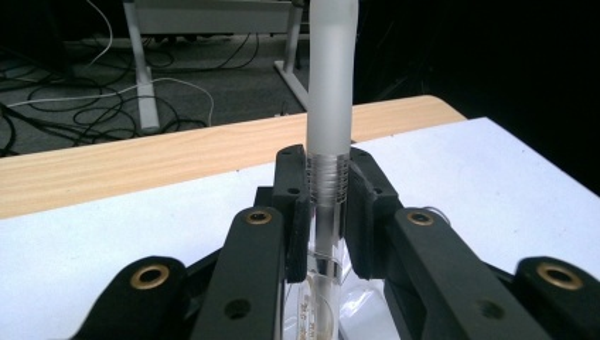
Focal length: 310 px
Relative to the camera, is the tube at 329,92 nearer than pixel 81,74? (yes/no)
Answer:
Yes
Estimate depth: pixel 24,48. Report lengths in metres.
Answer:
1.209 metres
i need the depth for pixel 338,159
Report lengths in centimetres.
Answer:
9.3 centimetres
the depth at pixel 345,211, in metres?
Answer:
0.097 metres
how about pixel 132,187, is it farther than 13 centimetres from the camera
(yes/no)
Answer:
Yes
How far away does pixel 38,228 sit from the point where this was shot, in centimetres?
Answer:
23.3 centimetres
